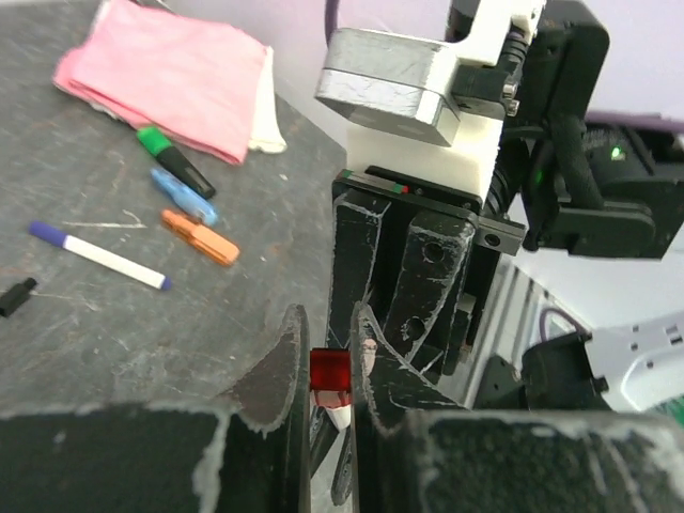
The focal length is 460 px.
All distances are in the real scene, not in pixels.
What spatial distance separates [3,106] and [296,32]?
421 mm

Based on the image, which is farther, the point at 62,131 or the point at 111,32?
the point at 111,32

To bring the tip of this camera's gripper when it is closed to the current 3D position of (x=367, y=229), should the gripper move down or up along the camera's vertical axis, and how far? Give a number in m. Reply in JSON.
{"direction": "up", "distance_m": 0.030}

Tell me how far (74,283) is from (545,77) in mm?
357

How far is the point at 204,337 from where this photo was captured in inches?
15.42

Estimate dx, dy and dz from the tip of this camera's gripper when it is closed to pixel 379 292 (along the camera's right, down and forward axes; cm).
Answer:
(1.8, -0.4, 4.3)

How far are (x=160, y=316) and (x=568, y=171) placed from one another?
0.319 m

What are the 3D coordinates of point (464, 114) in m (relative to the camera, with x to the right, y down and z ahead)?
(0.042, -0.048, 0.158)

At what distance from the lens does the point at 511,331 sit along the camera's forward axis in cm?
60.3

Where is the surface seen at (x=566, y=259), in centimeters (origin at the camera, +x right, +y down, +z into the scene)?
(33.8, 0.4, 69.2)

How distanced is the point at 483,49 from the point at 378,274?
0.092m

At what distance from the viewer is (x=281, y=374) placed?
0.291ft

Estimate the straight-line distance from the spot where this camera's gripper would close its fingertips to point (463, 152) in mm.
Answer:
73

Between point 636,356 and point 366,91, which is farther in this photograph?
point 636,356

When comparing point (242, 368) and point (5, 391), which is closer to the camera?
point (5, 391)

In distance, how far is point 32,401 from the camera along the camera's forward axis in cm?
30.6

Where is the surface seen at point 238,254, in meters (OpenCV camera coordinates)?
(-0.102, -0.001, 0.458)

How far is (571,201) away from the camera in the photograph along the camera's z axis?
0.226 metres

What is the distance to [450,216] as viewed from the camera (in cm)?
16.8

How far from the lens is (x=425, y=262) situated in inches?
6.79

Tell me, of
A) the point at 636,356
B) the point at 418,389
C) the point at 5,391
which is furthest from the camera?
the point at 636,356

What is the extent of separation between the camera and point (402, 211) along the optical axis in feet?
0.574

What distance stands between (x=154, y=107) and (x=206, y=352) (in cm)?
27.6

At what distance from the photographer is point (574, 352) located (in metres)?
0.416

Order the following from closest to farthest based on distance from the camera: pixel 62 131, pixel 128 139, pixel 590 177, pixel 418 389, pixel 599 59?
pixel 418 389
pixel 599 59
pixel 590 177
pixel 62 131
pixel 128 139

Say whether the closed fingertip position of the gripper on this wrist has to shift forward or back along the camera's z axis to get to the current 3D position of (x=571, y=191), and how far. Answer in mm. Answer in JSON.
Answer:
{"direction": "forward", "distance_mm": 74}

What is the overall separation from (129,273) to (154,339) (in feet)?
0.204
